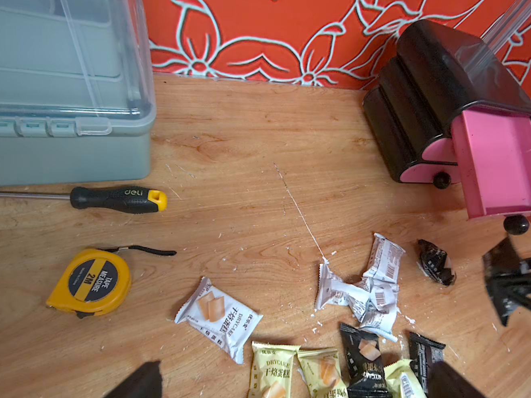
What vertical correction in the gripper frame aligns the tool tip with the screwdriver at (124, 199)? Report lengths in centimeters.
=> 3.3 down
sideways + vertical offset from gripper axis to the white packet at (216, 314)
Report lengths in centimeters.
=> 8.1 to the left; 13.0 down
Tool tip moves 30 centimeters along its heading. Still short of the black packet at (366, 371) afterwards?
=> no
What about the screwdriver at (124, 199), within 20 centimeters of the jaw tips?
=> no
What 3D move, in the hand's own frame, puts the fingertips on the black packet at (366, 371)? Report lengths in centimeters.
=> 8.5 to the right; 19.2 down; 13.7 forward
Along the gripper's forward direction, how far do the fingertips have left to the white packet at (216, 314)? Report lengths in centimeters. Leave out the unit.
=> 15.7
